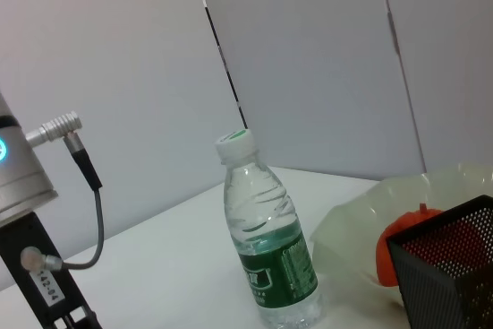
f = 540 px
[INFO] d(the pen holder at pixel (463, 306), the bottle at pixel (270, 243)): 18.7 centimeters
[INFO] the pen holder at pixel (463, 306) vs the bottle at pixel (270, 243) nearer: The pen holder
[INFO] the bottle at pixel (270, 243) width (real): 5.8 centimeters
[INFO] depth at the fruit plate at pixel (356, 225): 54.1 centimeters
